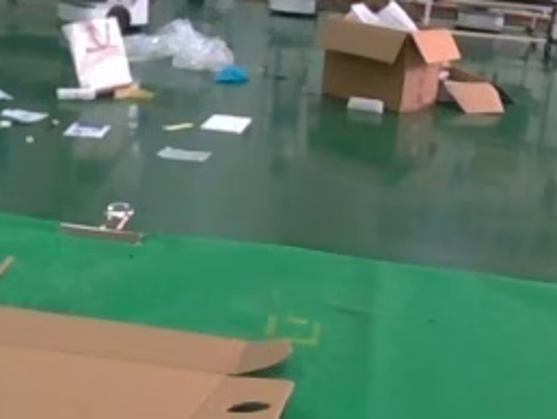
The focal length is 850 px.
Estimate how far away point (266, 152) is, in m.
3.46
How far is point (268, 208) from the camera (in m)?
2.95
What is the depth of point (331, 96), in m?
4.31
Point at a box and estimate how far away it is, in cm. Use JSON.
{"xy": [387, 63], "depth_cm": 402.1}
